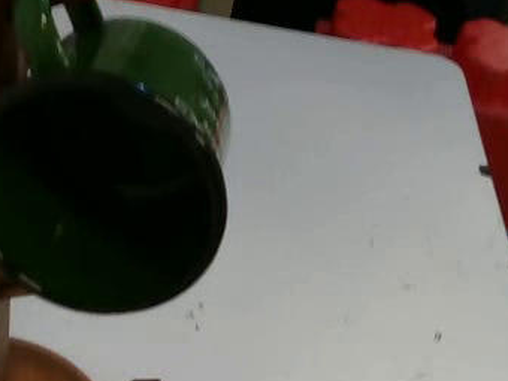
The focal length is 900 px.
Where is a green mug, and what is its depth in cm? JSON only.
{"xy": [93, 191], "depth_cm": 37.1}
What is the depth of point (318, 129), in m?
0.786
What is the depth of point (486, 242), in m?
0.696
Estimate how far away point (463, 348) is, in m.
0.604
